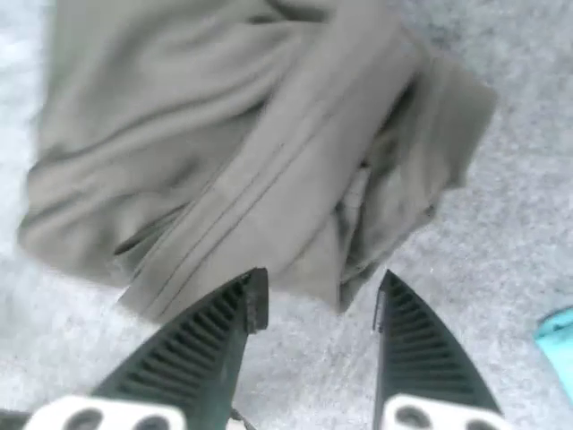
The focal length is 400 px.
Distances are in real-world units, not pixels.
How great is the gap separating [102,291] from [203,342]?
6.17 inches

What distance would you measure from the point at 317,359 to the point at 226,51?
18.0 cm

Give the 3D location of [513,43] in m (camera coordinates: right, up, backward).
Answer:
(0.086, 0.068, -0.160)

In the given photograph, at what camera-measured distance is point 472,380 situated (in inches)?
3.22

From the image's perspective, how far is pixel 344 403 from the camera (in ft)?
0.865

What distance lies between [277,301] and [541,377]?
171 millimetres

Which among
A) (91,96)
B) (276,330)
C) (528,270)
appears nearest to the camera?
(91,96)

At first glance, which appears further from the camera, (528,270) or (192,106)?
(528,270)

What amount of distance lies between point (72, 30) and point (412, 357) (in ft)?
0.559

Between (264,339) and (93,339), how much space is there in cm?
10.4

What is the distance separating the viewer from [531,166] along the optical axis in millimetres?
184

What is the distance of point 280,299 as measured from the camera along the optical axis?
22.5 centimetres

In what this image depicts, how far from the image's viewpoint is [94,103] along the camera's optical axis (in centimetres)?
16.3

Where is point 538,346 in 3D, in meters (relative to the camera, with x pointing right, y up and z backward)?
(0.142, -0.076, -0.236)

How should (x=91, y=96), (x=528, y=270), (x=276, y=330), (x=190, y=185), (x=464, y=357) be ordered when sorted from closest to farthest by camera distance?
(x=464, y=357)
(x=91, y=96)
(x=190, y=185)
(x=528, y=270)
(x=276, y=330)

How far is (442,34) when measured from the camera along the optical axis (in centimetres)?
15.9

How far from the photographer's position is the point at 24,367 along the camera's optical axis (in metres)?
0.258

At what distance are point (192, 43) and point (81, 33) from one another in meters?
0.044

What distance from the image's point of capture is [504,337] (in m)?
0.234

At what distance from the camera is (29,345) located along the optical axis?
0.249 meters

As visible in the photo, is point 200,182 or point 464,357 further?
point 200,182

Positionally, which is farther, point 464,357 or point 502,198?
point 502,198

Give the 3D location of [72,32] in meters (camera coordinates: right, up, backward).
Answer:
(-0.089, 0.073, -0.160)
